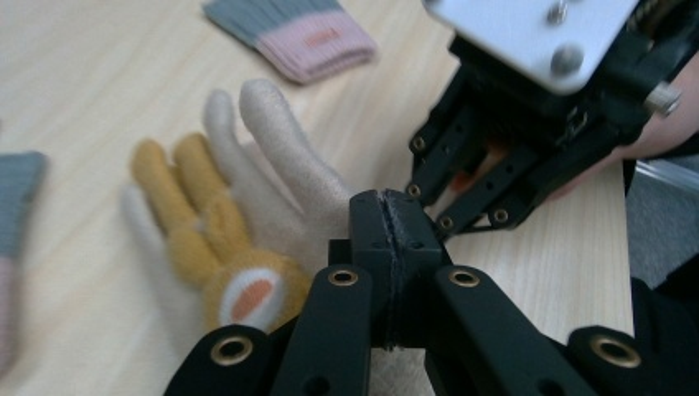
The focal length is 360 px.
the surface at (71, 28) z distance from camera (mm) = 258
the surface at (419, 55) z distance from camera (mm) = 299
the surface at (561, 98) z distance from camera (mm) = 117
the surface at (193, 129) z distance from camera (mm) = 225
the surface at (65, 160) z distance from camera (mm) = 200
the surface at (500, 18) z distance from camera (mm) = 103
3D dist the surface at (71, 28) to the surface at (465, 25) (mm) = 291
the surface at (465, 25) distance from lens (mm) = 106
